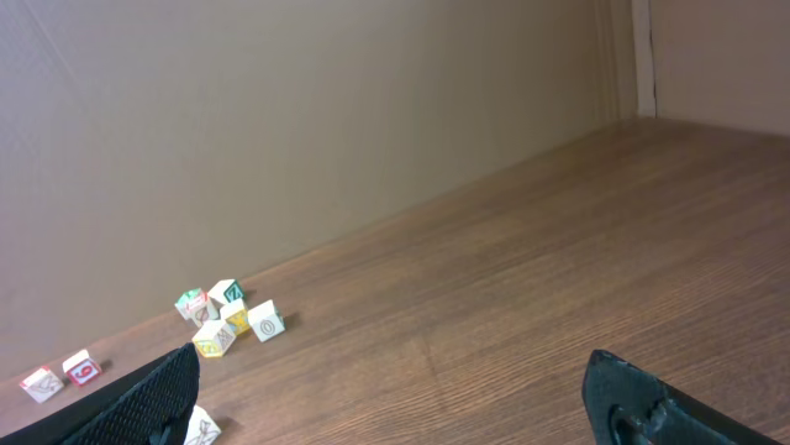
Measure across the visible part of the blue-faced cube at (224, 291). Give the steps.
Actual span ~ 4.0 cm
Edge pixels: (211, 296), (240, 286)
Apparent span = sqrt((240 - 211)**2 + (296 - 286)**2) = 31 px
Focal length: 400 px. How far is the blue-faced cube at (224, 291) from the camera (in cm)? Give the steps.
Distance from the camera = focal length * actual span / apparent span = 400 * 4.0 / 31 = 51.6 cm
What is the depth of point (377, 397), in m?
0.33
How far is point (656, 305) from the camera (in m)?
0.32
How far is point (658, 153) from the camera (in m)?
0.53
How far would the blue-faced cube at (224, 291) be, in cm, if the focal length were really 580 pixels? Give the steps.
Distance from the camera = focal length * actual span / apparent span = 580 * 4.0 / 31 = 74.8 cm
